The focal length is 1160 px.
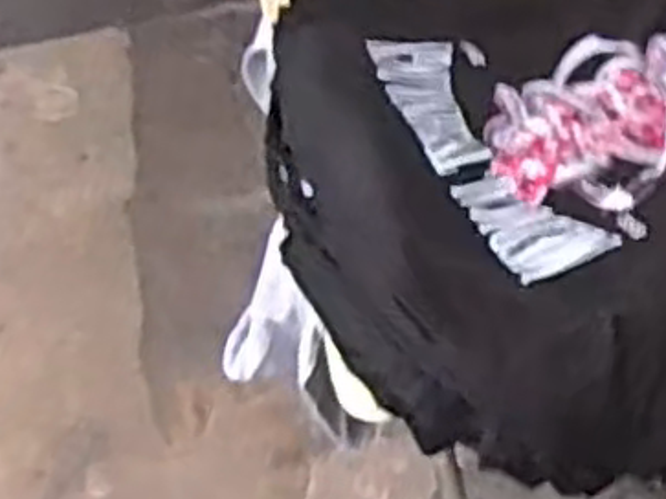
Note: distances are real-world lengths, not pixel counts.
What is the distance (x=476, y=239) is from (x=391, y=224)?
73mm

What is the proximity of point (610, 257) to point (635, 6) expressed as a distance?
425 millimetres

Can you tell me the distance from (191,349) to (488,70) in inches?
48.69

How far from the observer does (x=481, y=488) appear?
1.82 metres

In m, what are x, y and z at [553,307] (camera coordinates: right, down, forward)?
(0.187, 0.049, 0.971)

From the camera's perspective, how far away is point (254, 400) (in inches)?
85.75

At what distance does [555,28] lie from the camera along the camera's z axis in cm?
125.1

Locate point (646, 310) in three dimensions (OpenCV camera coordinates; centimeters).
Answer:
(26.5, 5.2, 95.4)

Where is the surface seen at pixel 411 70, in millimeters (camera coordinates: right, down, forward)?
(78, -175, 1143)

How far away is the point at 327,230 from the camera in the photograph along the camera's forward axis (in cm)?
106.5

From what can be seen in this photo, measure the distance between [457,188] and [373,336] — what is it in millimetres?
154

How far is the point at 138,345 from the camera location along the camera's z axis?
7.618 ft

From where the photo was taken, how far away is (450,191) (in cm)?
101.1

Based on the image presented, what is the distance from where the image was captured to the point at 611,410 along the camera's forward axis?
37.37 inches

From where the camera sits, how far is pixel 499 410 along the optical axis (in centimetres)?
98.7

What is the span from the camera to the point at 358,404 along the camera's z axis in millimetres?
1113

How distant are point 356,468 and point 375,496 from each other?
0.198 feet
